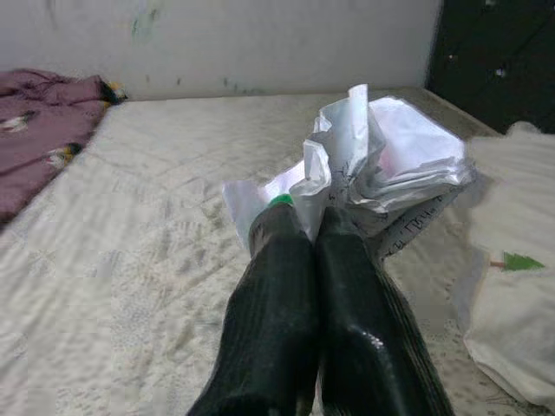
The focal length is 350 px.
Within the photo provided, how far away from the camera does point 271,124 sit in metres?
1.159

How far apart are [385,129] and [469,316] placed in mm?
446

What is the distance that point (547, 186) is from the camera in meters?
0.558

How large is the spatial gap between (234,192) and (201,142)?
3.183 ft

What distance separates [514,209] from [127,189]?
0.786 metres

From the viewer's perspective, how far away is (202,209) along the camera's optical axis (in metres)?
0.769

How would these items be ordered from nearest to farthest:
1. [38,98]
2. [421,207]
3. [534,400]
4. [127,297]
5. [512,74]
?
[421,207] → [534,400] → [127,297] → [512,74] → [38,98]

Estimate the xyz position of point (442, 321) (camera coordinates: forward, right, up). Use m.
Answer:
(0.524, 0.247, -0.173)

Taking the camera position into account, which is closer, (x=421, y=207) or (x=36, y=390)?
(x=421, y=207)

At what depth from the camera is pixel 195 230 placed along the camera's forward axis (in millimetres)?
709

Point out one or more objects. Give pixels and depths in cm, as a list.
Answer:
- crumpled white paper wad (382, 168): 11.0 cm

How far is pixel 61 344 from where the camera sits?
1.652 feet

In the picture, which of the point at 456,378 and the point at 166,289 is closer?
the point at 456,378

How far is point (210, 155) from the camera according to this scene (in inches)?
38.53

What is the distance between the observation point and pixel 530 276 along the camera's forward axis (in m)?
0.443

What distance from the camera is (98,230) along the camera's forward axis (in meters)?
0.713

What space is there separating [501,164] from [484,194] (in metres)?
0.100

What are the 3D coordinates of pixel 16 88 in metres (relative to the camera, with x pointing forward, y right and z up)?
(1.244, -0.923, 0.415)
